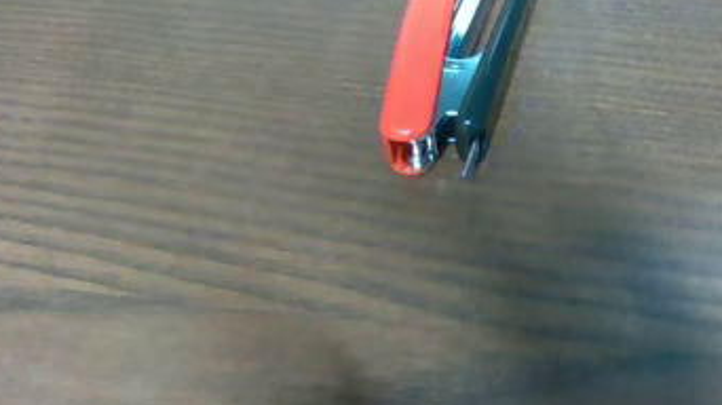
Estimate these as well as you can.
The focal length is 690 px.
Prompt: From where this photo was taken, how far away is the red-and-grey stapler at <459, 43> in m?
Response: I'd estimate 0.209m.

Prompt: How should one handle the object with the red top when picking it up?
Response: It should be grasped gently around its body, without squeezing the two arms together.

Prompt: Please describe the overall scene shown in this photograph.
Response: The photograph shows a brown surface with a wood-grain pattern, viewed from above. A stapler with a red top and a dark base lies on its side and is cut off by the top edge of the image. The image is somewhat blurred, and dark, soft shadows fall across the lower part of the surface.

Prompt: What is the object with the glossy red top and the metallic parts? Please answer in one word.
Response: Stapler

Prompt: the depth at the spot at <32, 188> in m?
Response: Around 0.234m.

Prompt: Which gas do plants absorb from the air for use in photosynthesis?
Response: Plants absorb carbon dioxide from the air for photosynthesis.

Prompt: What's the z-distance of the spot at <708, 140> from the camera in m?
Response: 0.198m, roughly.

